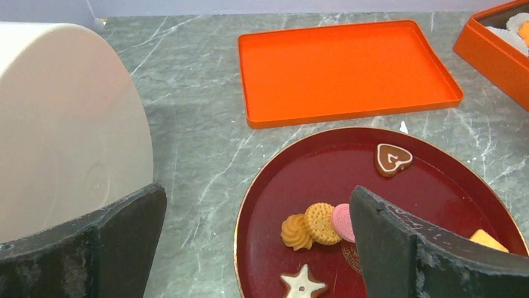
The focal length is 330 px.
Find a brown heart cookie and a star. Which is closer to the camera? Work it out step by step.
Brown heart cookie: at (393, 158), depth: about 40.9 cm
Star: at (304, 288), depth: about 32.1 cm
Compare the depths: 32.1 < 40.9
Answer: star
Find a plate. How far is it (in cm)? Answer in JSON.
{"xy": [315, 171], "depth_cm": 41.2}
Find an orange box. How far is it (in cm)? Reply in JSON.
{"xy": [512, 70], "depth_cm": 46.7}
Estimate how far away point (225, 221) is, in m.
0.378
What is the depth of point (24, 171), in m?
0.180
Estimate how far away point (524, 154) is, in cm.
42.6
